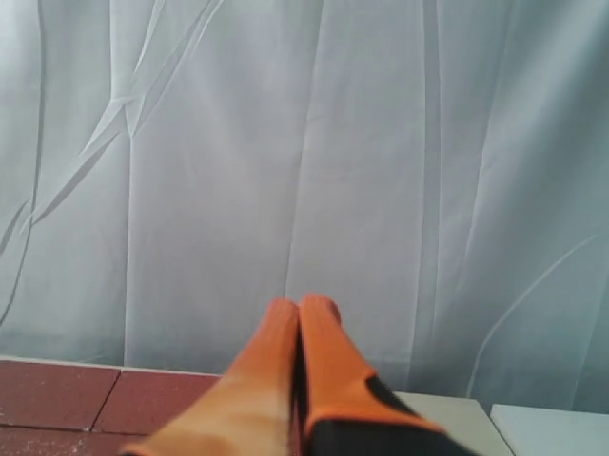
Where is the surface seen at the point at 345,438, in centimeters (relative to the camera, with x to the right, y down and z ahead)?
(0.6, 3.0, 6.2)

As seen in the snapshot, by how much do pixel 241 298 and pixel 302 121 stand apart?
29.2 centimetres

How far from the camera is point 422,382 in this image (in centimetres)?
76.6

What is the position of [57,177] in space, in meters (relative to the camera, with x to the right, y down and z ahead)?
(-0.362, -0.045, 0.700)

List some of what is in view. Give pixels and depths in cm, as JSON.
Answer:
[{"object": "red bricks", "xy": [106, 400], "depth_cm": 56.6}]

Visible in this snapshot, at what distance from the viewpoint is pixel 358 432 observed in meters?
0.06

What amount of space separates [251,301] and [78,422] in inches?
11.27

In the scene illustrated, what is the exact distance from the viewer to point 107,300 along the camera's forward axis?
744 millimetres

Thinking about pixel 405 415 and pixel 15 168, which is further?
pixel 15 168

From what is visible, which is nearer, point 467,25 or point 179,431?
point 179,431

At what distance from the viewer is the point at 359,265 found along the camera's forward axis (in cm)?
72.1

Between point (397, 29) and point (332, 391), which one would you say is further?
point (397, 29)

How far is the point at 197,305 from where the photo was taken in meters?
0.74

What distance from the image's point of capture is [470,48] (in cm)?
64.6

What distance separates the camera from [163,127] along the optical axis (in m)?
0.68

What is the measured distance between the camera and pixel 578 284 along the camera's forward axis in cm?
72.1

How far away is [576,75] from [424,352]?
0.46 meters

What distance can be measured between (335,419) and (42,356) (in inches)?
33.33
